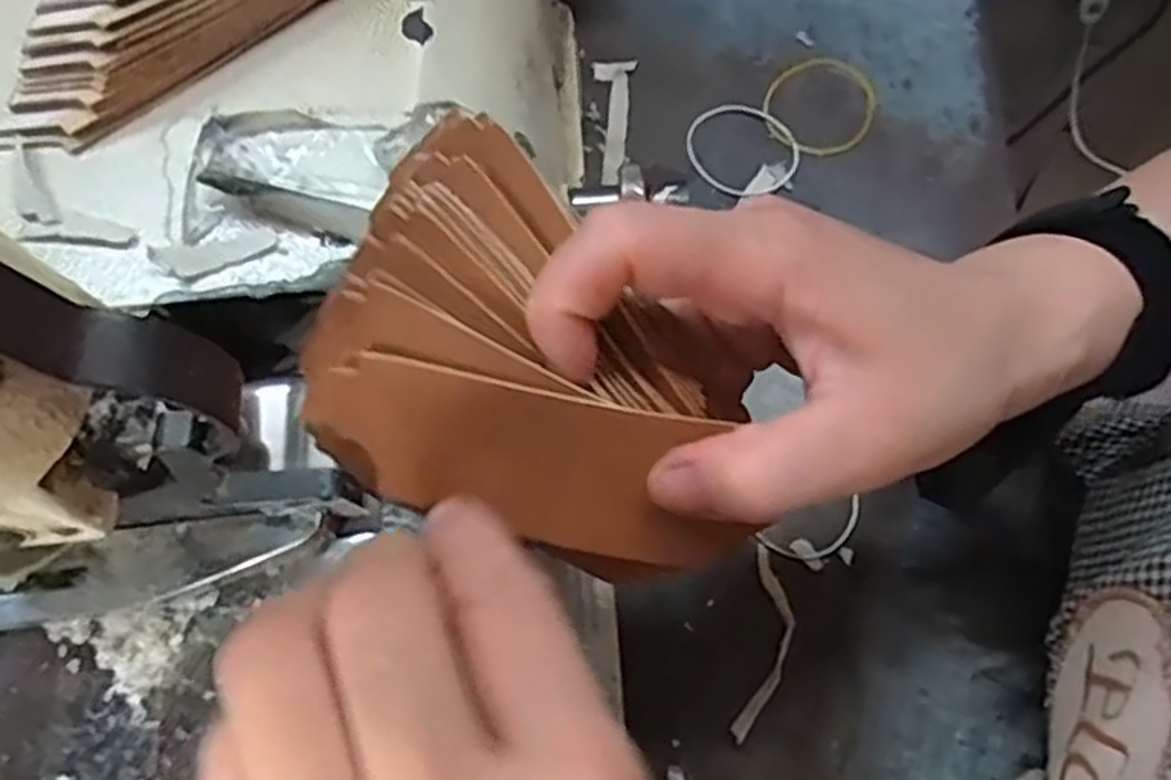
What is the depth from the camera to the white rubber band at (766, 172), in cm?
42.5
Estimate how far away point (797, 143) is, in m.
0.430
